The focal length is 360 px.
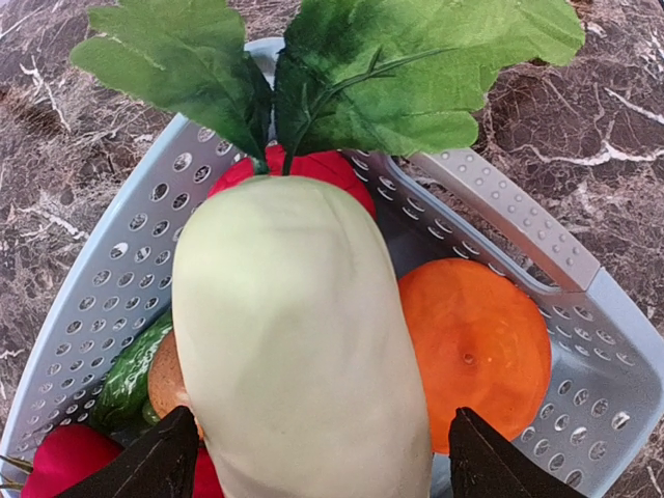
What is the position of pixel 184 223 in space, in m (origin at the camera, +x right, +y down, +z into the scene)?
(-0.065, -0.012, 0.159)

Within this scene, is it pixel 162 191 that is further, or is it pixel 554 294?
pixel 162 191

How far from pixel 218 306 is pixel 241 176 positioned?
0.069 meters

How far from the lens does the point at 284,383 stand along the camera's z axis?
72 mm

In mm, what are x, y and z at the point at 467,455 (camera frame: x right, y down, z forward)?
(39, 55, 78)

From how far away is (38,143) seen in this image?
0.763 feet

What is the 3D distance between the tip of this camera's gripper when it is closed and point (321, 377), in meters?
0.032

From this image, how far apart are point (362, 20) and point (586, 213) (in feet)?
0.567

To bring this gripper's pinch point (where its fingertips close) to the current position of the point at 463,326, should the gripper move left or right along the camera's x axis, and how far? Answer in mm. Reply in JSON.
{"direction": "right", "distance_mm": 51}

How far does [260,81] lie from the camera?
97 mm

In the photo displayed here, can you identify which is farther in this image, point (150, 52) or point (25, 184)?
point (25, 184)

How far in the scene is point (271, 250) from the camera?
0.074 meters

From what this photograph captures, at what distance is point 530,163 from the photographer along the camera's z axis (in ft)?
0.572

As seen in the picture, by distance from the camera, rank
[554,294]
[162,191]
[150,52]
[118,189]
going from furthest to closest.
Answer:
[118,189] → [162,191] → [554,294] → [150,52]

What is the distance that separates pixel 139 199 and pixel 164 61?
64 millimetres

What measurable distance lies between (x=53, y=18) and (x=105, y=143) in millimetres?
226

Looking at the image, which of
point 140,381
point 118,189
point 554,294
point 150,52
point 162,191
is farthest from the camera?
point 118,189

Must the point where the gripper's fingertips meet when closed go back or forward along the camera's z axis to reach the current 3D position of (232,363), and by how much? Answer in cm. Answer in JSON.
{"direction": "back", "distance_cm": 2.0}

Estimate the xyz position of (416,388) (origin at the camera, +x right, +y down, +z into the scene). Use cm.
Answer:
(2.4, 3.5, 8.4)

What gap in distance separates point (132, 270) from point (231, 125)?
0.092 meters

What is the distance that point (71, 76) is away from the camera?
23.4 cm

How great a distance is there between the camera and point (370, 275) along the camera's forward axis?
0.082 m

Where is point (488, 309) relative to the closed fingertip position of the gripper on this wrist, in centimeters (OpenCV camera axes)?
(6.1, -3.0, 2.7)

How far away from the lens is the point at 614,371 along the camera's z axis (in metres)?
0.105

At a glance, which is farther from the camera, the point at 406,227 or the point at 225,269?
the point at 406,227

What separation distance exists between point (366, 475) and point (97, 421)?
0.603ft

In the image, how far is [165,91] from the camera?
3.00 inches
